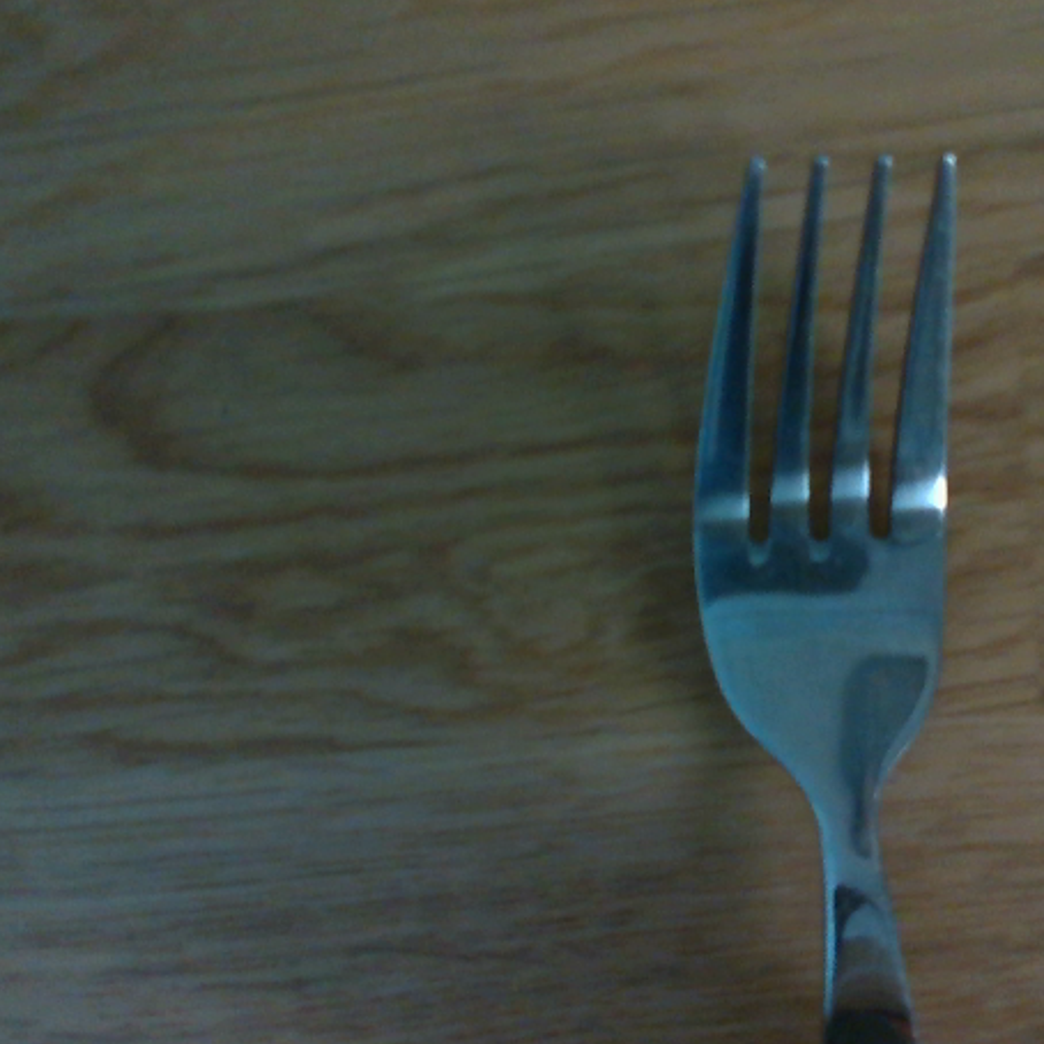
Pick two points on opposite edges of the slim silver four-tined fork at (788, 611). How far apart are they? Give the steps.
True size ≈ 2.6 cm
Endpoints: (701, 609), (945, 615)
Size in pixels = √((945 - 701)² + (615 - 609)²) = 244 px
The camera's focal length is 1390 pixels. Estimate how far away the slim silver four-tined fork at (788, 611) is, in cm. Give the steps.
Depth = focal length · true size / size in pixels = 1390 · 2.6 / 244 = 14.8 cm
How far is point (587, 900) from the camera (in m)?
0.16
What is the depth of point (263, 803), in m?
0.16
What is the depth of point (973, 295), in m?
0.16
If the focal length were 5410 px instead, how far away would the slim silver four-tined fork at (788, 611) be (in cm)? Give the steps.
Depth = focal length · true size / size in pixels = 5410 · 2.6 / 244 = 57.6 cm
